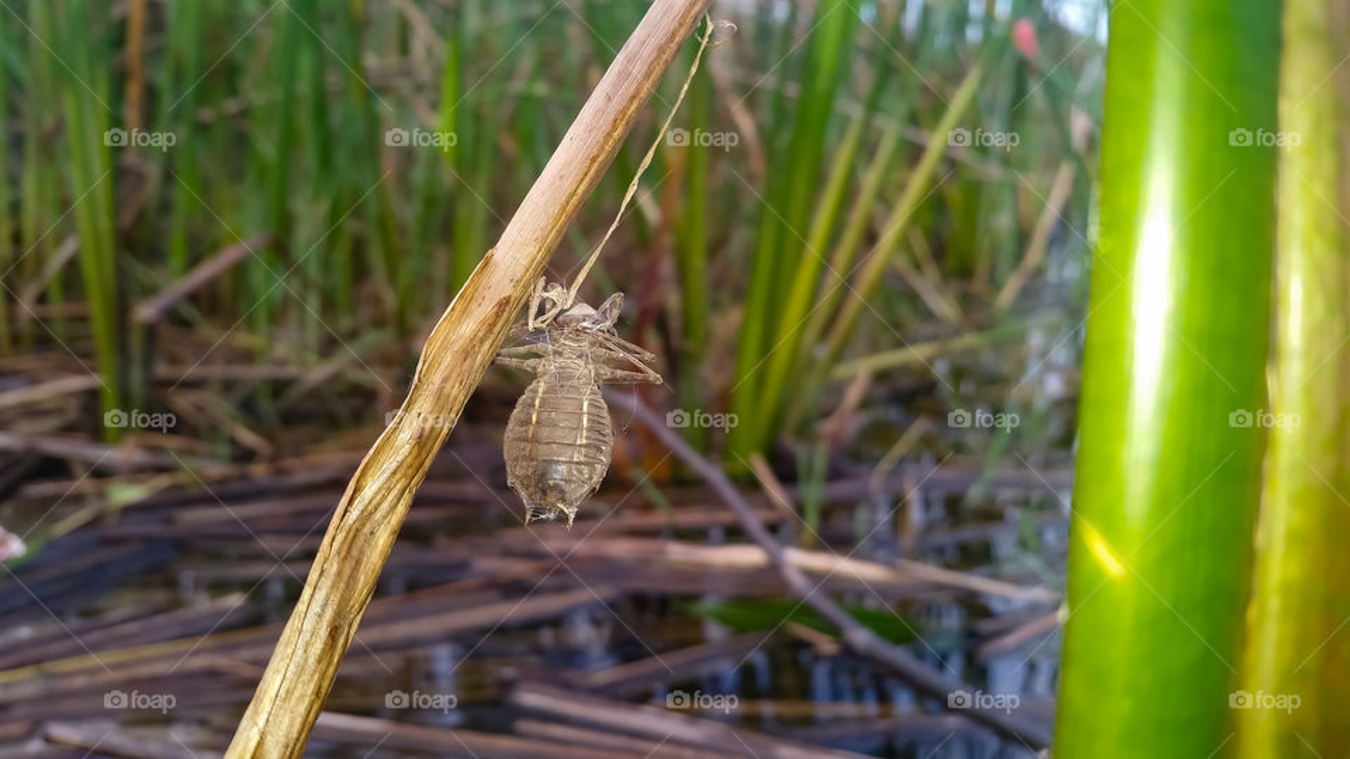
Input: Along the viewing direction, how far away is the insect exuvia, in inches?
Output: roughly 6.5 inches
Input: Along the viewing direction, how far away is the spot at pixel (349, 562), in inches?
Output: roughly 5.5 inches
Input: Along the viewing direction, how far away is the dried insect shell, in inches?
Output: roughly 6.4 inches
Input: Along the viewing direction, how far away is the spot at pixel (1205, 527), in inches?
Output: roughly 5.5 inches
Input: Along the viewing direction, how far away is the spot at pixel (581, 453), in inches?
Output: roughly 6.4 inches
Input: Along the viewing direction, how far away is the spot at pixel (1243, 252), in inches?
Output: roughly 5.6 inches
